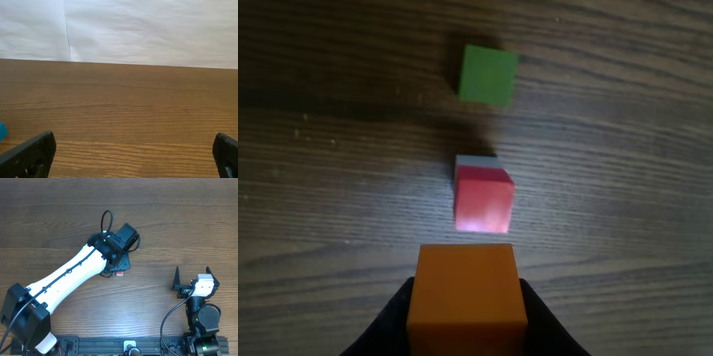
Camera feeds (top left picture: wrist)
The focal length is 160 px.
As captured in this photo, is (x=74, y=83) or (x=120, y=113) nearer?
(x=120, y=113)

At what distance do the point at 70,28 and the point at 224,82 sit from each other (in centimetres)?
56.4

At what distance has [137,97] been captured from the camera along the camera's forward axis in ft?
1.466

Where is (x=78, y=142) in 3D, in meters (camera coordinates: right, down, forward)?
(-0.075, 0.102, 0.315)

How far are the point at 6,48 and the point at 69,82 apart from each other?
1.074ft

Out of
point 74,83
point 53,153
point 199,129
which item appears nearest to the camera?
point 53,153

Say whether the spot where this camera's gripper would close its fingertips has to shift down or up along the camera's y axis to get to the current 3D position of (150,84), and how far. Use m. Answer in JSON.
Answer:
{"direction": "up", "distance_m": 0.045}

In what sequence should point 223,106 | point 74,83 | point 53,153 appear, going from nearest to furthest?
point 53,153
point 223,106
point 74,83

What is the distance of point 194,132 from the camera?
33.4 centimetres

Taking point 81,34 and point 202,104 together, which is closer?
point 202,104

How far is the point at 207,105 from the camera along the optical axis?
1.363 ft

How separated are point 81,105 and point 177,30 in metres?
0.413

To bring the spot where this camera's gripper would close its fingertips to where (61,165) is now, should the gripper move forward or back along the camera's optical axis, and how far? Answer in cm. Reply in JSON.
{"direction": "forward", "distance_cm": 17.5}

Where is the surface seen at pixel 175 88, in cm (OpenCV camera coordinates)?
(17.6, -0.2, 48.9)

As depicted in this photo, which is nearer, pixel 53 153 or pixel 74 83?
pixel 53 153

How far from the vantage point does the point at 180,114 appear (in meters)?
0.382

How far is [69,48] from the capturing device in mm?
625

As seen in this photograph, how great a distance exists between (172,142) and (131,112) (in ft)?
0.396

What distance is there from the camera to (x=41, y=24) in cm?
58.8

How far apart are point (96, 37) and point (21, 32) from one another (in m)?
0.267

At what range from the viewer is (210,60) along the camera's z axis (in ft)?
1.995

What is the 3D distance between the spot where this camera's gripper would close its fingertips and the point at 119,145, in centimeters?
22.2

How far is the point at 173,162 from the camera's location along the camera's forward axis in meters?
0.274

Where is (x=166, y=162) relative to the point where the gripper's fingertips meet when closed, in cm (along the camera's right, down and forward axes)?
(7.3, 9.7, 17.5)

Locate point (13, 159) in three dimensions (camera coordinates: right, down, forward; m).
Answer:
(-0.044, 0.030, 0.072)

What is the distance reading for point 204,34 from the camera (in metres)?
0.559

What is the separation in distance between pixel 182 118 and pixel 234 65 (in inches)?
16.95
